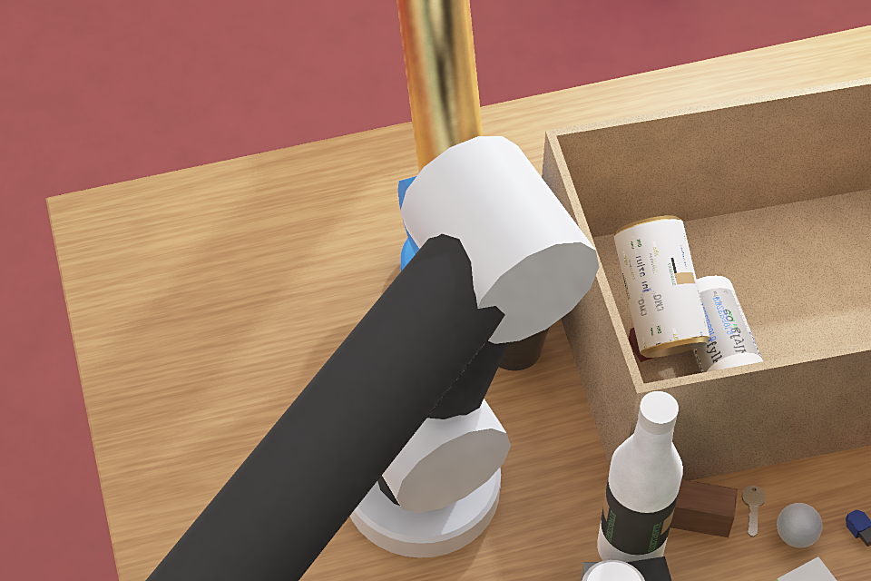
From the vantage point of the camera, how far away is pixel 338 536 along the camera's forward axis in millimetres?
1515

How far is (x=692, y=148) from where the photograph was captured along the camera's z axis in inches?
64.41

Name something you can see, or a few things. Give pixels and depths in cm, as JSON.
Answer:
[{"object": "ball", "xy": [799, 525], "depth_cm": 148.2}, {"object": "key", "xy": [753, 506], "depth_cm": 153.3}]

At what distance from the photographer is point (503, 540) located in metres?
1.514

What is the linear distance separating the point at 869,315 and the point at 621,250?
27.6 cm

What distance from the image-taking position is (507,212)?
4.084 ft

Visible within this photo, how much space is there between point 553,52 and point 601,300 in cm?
146.2

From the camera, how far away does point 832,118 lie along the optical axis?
64.84 inches

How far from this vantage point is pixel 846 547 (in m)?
1.511

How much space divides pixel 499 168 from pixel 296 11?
1.732 metres

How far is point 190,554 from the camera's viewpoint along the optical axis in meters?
1.156

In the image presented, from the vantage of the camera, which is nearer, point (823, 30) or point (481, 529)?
point (481, 529)

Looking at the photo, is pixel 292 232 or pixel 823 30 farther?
pixel 823 30

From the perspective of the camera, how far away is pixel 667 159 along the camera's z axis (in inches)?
64.60

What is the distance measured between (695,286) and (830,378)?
16.5 centimetres

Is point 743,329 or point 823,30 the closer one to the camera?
point 743,329

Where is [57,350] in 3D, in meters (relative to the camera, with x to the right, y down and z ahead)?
(-0.562, 0.090, 2.505)

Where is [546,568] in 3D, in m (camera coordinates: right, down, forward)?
(0.099, 0.247, 1.497)
